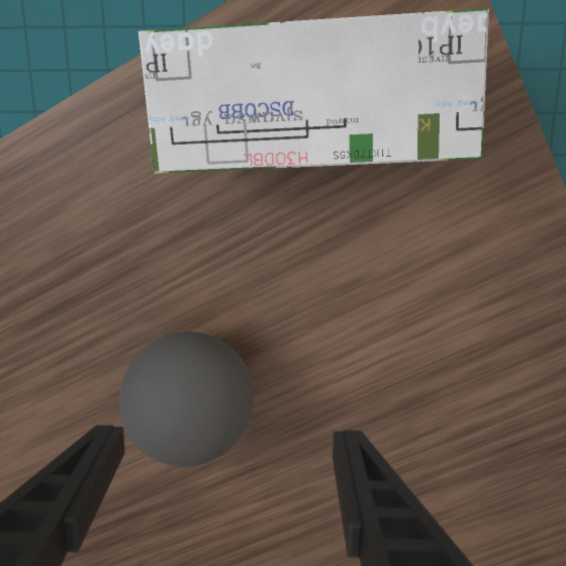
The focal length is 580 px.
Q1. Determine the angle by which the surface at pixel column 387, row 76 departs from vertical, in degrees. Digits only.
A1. 90

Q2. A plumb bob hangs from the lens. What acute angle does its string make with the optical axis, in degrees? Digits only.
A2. 17

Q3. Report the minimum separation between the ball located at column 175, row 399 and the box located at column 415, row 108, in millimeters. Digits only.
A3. 84

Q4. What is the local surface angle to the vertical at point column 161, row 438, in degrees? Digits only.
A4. 80

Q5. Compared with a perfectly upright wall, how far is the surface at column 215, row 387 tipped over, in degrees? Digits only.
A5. 40

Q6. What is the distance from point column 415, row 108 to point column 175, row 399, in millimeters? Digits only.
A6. 158

